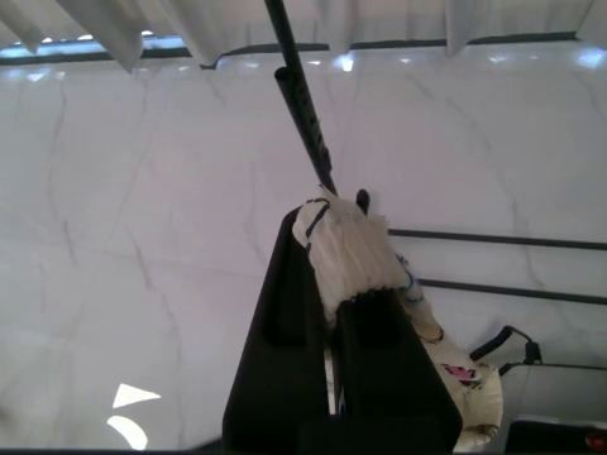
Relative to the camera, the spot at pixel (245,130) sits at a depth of 1.50 m.
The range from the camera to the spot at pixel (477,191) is 1.21 m.
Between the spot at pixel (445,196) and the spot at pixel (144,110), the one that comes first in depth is the spot at pixel (445,196).
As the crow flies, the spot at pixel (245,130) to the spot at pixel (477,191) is 0.81 m.
